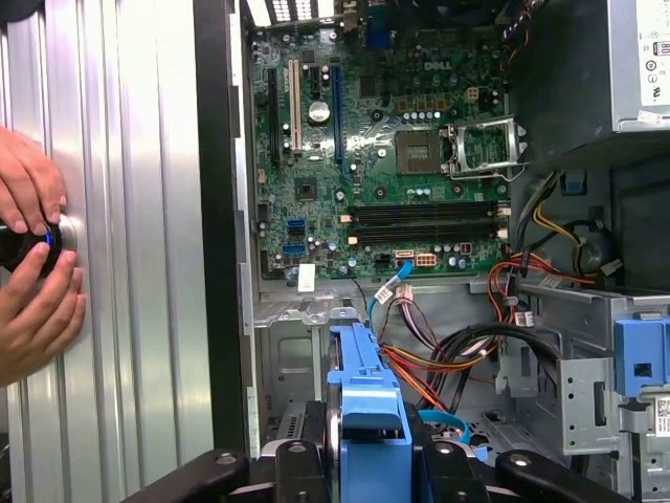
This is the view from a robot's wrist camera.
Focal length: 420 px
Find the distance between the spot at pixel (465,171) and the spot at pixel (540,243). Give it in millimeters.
107mm
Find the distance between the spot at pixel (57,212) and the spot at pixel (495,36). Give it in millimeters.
457mm
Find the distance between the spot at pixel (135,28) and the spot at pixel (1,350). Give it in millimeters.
336mm
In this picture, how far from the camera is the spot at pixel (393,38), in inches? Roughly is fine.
16in
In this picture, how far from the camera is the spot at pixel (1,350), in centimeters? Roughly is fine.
37cm
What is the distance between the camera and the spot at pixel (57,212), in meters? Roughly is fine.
0.40m
